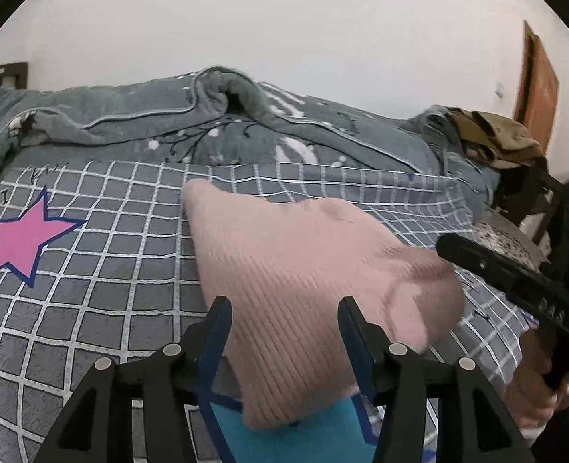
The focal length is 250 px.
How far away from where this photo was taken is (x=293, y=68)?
2.287 ft

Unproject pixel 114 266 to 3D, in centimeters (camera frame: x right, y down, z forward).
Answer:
(-16.7, 3.3, 19.8)

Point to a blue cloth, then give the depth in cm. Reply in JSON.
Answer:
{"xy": [309, 446], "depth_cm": 10.5}

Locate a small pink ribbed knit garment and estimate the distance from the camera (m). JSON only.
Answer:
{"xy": [289, 277], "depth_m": 0.150}

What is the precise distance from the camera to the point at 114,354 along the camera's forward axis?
0.410ft

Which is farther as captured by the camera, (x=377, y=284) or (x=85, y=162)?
(x=85, y=162)

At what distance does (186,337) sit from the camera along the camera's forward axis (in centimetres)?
8.1

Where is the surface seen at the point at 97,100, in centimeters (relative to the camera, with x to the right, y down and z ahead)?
(-37.2, -26.6, 33.3)

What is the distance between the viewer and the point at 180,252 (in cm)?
24.4

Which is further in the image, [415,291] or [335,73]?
[335,73]

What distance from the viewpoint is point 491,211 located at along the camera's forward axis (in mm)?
700

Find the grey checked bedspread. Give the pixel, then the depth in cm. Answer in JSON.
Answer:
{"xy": [88, 301], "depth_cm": 15.2}

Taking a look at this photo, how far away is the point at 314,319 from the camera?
0.126 m

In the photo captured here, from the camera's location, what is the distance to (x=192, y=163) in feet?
1.342

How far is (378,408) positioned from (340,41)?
0.971 metres

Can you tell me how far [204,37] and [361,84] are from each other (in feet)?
1.864

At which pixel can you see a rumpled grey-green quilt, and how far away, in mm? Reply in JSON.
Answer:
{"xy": [208, 121], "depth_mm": 408}

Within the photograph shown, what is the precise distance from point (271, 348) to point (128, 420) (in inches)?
3.08

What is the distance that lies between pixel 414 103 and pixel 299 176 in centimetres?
77.8

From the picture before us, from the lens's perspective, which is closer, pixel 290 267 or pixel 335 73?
pixel 290 267

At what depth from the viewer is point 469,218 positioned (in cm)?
53.3
